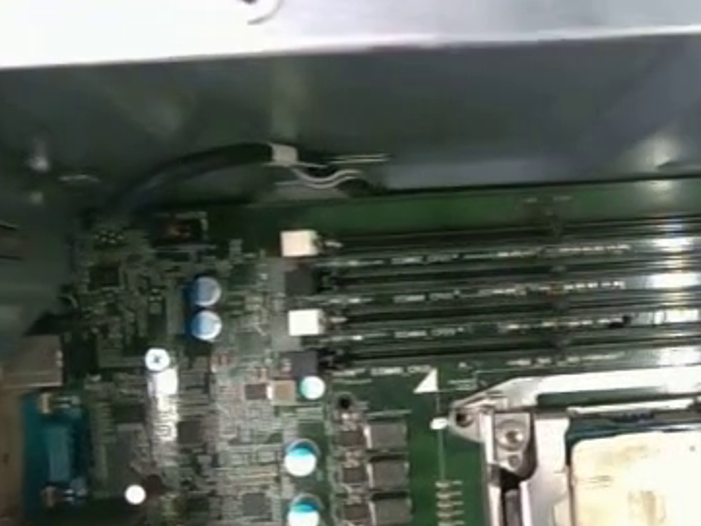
A string stretched from the point at (x=319, y=187) to the point at (x=98, y=243) would measure 6.5 centimeters.
The z-distance from the camera to the point at (x=383, y=105) is 13.4 centimeters.
Going straight from the point at (x=529, y=513) to the point at (x=457, y=195) covers 8.8 centimeters.
The point at (x=457, y=195) is at a depth of 21.0 centimeters.
